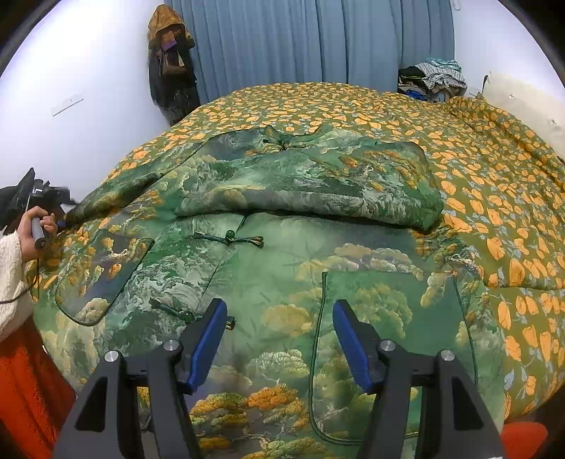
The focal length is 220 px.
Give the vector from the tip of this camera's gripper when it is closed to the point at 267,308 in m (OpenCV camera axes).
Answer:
(-0.010, 0.014, 0.038)

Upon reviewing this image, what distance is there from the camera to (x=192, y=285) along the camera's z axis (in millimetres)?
188

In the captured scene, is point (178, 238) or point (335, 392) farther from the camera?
point (178, 238)

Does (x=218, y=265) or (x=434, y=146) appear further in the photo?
(x=434, y=146)

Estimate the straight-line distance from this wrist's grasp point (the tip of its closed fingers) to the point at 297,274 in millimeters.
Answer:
63

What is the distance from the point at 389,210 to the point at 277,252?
141 millimetres

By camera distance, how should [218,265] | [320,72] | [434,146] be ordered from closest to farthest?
[218,265] < [434,146] < [320,72]

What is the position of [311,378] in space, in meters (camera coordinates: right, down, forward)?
(0.023, 0.091, 0.126)

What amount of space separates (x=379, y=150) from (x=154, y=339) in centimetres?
40.1

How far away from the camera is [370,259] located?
0.632ft

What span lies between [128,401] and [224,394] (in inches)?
3.52

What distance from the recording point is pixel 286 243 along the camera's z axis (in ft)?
0.714

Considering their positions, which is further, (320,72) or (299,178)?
(320,72)

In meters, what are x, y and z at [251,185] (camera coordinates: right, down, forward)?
(-0.034, -0.075, 0.273)

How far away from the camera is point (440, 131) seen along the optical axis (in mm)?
615

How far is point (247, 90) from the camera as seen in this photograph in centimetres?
124.5

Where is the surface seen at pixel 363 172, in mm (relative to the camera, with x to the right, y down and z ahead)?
(121, -103, 283)

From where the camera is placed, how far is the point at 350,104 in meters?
0.809

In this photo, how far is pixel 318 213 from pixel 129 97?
2.446m

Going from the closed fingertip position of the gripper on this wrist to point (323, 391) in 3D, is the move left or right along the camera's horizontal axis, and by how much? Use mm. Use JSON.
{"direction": "right", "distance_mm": 29}

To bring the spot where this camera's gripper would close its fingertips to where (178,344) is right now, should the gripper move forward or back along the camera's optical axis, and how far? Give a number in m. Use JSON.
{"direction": "back", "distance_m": 0.057}

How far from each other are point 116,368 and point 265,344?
11.0 centimetres

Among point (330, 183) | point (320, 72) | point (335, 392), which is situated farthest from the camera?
point (320, 72)

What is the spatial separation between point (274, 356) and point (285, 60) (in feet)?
8.331

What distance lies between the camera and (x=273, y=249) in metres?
0.214

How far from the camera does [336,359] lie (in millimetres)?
133

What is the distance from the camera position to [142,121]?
1.752 meters
